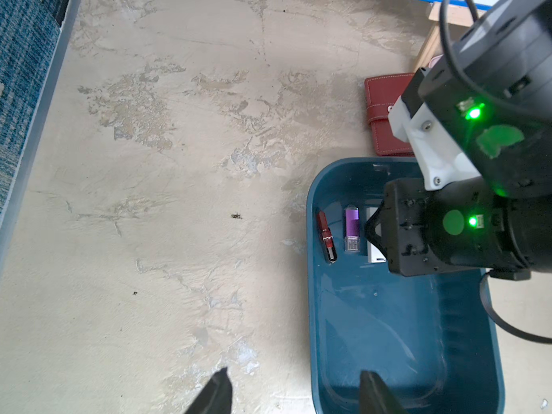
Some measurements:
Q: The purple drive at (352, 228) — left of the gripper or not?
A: No
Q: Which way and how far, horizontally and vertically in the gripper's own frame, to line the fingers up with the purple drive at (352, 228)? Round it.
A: Right 6 centimetres, down 5 centimetres
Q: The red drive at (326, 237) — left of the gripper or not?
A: No
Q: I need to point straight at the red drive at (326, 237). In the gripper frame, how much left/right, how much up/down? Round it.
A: Right 3 centimetres, down 5 centimetres
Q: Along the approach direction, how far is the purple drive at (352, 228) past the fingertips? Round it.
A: 22 centimetres
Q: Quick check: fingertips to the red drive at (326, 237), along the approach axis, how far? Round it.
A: 20 centimetres
